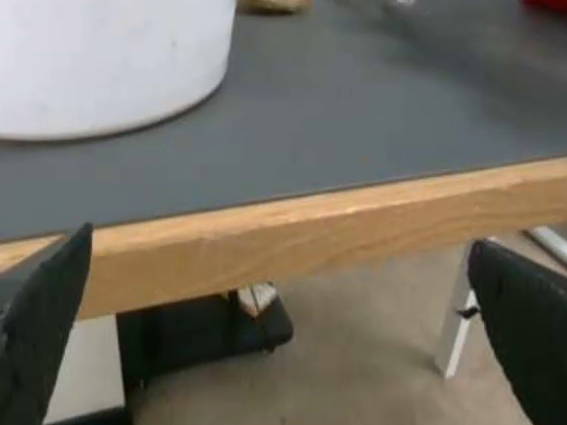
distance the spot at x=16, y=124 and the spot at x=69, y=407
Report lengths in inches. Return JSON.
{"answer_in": 39.2}
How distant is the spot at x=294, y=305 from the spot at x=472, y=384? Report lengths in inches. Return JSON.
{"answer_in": 19.8}
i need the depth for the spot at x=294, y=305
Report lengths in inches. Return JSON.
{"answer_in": 57.7}
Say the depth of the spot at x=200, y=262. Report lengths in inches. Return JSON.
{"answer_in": 6.1}
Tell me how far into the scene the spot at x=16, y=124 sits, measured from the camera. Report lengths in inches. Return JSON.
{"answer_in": 7.4}
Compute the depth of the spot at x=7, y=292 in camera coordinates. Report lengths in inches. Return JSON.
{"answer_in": 3.5}
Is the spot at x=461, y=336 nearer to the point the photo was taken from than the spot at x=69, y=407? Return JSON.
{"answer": false}
